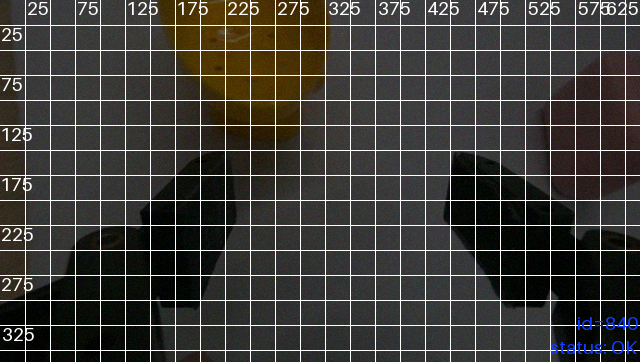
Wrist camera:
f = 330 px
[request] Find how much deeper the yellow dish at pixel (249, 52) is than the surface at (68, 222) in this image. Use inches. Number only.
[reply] 1.2
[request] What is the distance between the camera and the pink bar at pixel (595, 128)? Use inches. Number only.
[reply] 6.9
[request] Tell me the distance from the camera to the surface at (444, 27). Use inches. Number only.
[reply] 10.0
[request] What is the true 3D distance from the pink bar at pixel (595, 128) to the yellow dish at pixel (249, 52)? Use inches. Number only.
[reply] 7.5
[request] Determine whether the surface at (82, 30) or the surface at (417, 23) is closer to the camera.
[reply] surface at (82, 30)
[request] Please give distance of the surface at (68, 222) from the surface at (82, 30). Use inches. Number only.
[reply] 4.8
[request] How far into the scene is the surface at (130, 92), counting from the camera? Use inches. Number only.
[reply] 7.0
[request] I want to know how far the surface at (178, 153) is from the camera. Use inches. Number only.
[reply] 6.5
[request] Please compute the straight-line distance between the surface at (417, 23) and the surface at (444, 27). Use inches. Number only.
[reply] 0.9
